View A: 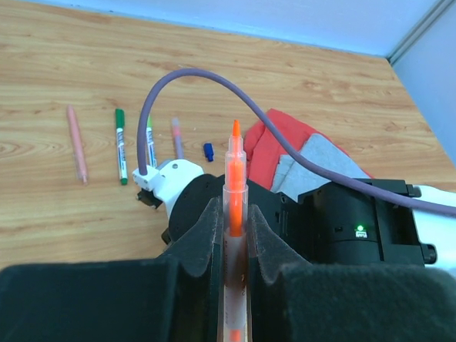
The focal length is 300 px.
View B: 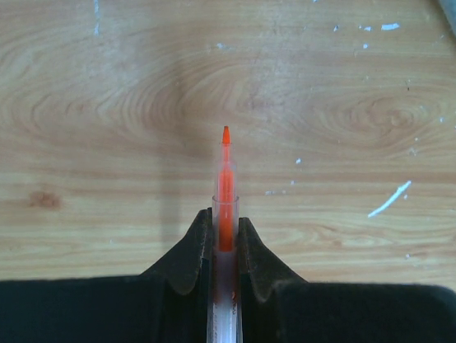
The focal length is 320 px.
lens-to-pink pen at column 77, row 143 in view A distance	18.0 inches
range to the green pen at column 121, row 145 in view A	18.7 inches
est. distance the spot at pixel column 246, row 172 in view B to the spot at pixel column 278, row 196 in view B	1.1 inches
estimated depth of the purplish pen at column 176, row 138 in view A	20.3 inches
